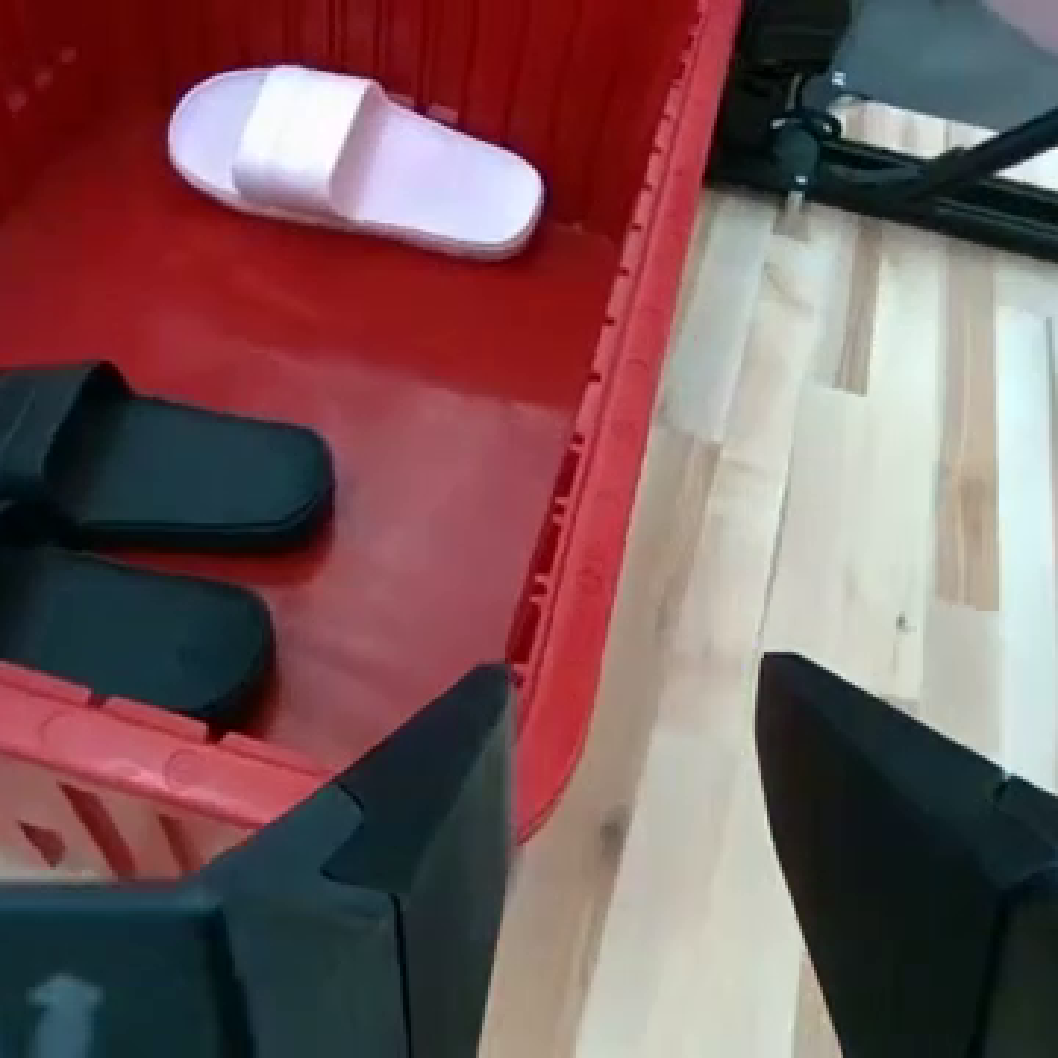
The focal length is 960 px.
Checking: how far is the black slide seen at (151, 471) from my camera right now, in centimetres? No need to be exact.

about 48 centimetres

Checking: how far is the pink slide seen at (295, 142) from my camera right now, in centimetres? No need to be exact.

about 61 centimetres

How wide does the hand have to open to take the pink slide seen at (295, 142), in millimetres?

about 97 millimetres

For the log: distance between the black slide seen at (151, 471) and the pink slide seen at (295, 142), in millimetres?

about 255 millimetres

